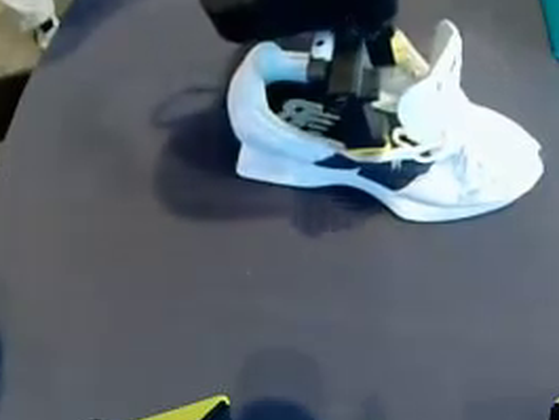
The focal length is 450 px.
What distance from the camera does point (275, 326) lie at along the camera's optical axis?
36.3 centimetres

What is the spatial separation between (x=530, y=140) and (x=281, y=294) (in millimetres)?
267

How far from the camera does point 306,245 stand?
38.7cm

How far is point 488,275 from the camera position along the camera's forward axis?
0.372 metres

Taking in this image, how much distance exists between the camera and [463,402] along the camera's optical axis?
0.333 m

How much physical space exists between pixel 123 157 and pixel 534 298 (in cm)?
42.2

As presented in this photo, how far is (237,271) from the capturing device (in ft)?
1.248

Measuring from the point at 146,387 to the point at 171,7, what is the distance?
41.6 centimetres

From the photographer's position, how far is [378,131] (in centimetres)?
32.9

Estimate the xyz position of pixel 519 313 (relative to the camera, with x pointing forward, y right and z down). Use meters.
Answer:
(0.358, 0.219, 0.095)

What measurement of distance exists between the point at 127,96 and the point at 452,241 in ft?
1.192

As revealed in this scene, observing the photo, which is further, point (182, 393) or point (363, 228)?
point (363, 228)

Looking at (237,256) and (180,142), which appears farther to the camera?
(180,142)

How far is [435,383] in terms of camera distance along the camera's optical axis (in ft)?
1.116

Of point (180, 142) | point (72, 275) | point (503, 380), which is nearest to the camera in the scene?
point (503, 380)

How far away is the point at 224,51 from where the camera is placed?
1.528 feet

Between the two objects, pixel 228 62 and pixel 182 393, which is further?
pixel 228 62

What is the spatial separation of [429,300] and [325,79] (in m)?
0.224

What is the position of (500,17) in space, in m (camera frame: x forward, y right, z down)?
(0.492, 0.273, -0.261)

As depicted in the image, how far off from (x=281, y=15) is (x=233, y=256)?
0.218 metres

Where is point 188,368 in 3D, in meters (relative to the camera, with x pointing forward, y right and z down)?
(0.352, -0.081, 0.128)

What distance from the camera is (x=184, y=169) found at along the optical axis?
16.36 inches

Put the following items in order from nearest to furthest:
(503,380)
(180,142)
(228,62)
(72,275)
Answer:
(503,380), (72,275), (180,142), (228,62)
